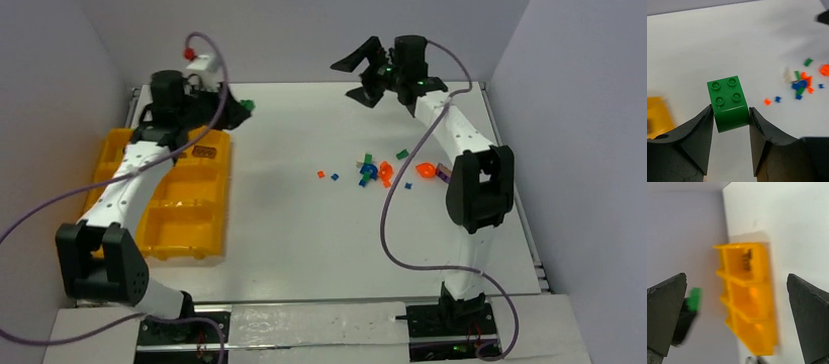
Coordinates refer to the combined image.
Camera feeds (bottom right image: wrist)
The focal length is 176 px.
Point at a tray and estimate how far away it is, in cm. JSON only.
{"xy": [750, 297], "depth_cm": 68.5}
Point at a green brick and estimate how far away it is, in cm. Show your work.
Position in the image: (695, 298)
Edge pixels: (691, 311), (695, 287)
Apparent size = √((695 - 691)² + (311 - 287)²) = 24 px
Real size ≈ 4.9 cm
Distance = focal length · real size / apparent size = 176 · 4.9 / 24 = 35.9 cm
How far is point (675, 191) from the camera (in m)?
0.73
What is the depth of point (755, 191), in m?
0.54
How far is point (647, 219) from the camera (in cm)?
69.8
